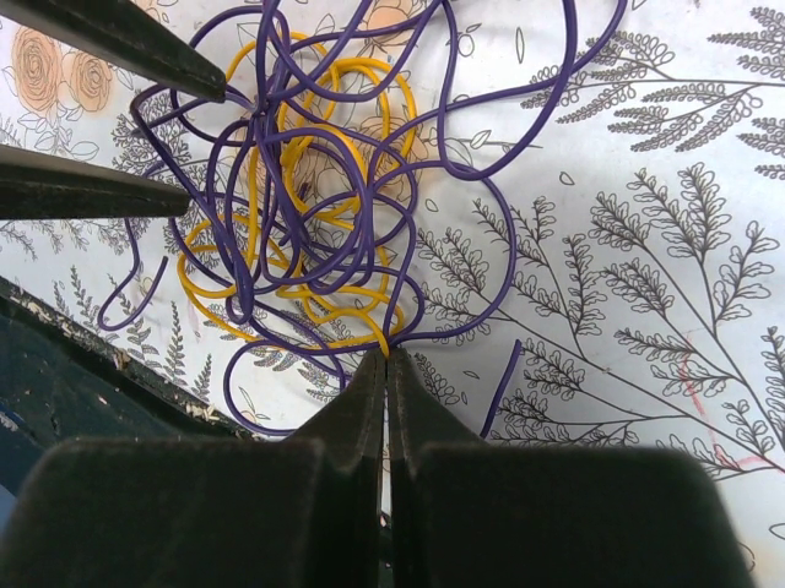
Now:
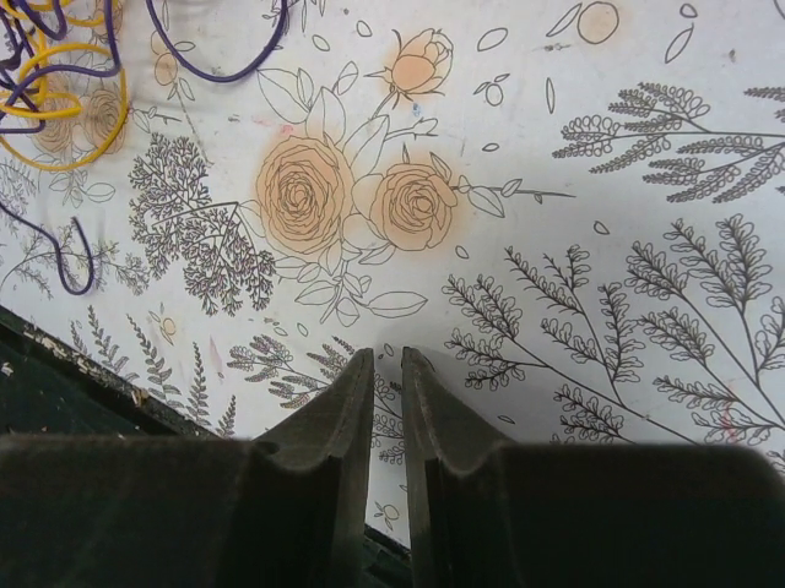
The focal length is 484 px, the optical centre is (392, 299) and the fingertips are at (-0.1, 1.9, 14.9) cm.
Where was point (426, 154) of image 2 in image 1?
[398, 107]
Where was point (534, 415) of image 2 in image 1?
[498, 370]
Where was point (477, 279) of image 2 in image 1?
[446, 233]
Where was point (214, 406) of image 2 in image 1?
[190, 365]
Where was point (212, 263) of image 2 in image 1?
[191, 221]
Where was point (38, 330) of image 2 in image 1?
[25, 294]
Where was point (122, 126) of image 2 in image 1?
[106, 84]
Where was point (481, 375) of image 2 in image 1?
[448, 330]
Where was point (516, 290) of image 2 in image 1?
[484, 243]
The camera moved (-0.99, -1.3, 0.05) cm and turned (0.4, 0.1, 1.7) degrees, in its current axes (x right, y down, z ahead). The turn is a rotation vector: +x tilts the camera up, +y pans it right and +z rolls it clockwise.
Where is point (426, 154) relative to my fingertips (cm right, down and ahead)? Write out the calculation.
In image 1: (398, 107)
Lens distortion: small
Without the rotation = (398, 107) rotated by (-0.4, -0.1, -1.7) degrees = (392, 111)
Shift in y = 111 − 154 = -43 px
Pixels from centre = 111 − 299 = -188 px
Depth = (focal length × move down − pixels from centre × move ahead) / shift = (484 × (-1.3) − (-188) × 0.05) / (-43) = (-629.2 − (-9.4)) / (-43) = -619.8 / (-43) = 14.4 cm
Right of the camera = (x − centre x) × depth / focal length = (426 − 392) × 14.4 / 484 = 1.0 cm
Down from the camera = (y − centre y) × depth / focal length = (154 − 299) × 14.4 / 484 = -4.3 cm
From the fingertips = (right, down, depth) − fingertips = (1.0, -4.3, 14.4) − (-0.1, 1.9, 14.9) = (1.1, -6.2, -0.5) cm
If I closed now, would that point be between the fingertips? no
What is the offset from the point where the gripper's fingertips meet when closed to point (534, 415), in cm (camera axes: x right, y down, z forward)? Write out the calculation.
In image 1: (498, 370)
Lens distortion: small
Without the rotation = (498, 370) rotated by (-0.4, -0.1, -1.7) degrees = (499, 370)
Shift in y = 370 − 415 = -45 px
Pixels from centre = 370 − 299 = 71 px
Depth = (focal length × move down − pixels from centre × move ahead) / shift = (484 × (-1.3) − 71 × 0.05) / (-45) = (-629.2 − 3.55) / (-45) = -632.75 / (-45) = 14.1 cm
Right of the camera = (x − centre x) × depth / focal length = (534 − 392) × 14.1 / 484 = 4.1 cm
Down from the camera = (y − centre y) × depth / focal length = (415 − 299) × 14.1 / 484 = 3.4 cm
From the fingertips = (right, down, depth) − fingertips = (4.1, 3.4, 14.1) − (-0.1, 1.9, 14.9) = (4.2, 1.5, -0.8) cm
If I closed now, would that point be between the fingertips? maybe
